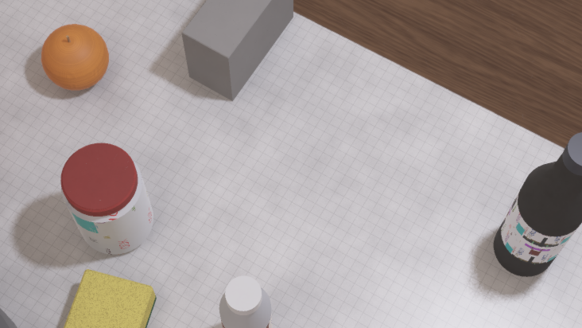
Using depth, how far is the box located at <238, 25> from pixel <63, 74>?
Answer:
18.5 centimetres
Which one is closer to the lens, pixel <552, 200> or the box located at <238, 25>, in this image?
Answer:
pixel <552, 200>
Tell me the distance from the camera to the jar located at <106, 198>.
Answer:
90.4 centimetres
camera to pixel <143, 200> distance pls
Answer:
94.5 centimetres
How far is pixel <63, 74> beyond the bottle located at <549, 208> as seen from the camera?
Answer:
17.2 centimetres
